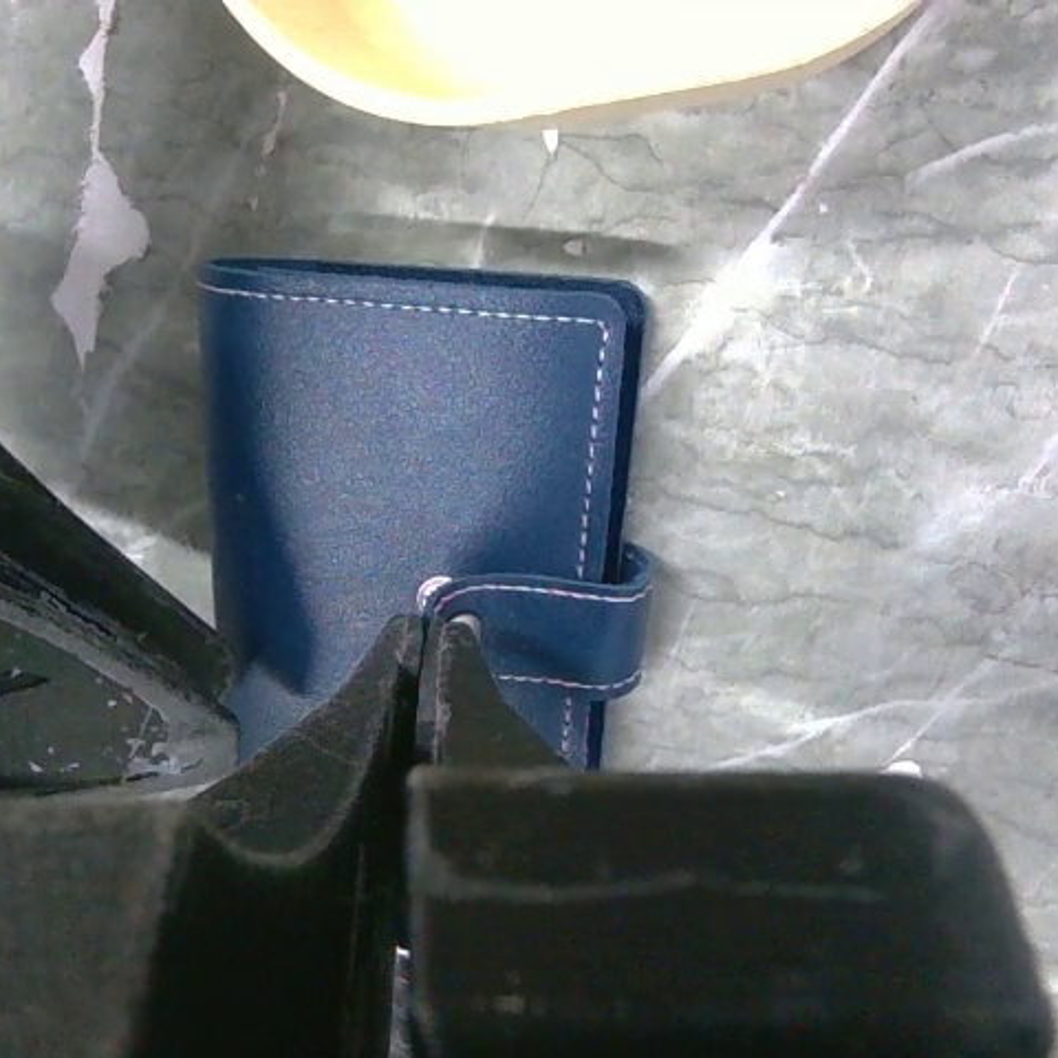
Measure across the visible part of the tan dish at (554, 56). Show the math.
True span ≈ 6.4 cm
Edge pixels: (278, 63), (834, 63)
Apparent span = 834 − 278 = 556 px
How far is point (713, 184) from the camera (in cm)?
14.6
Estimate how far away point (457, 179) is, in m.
0.16
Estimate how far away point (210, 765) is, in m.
0.15
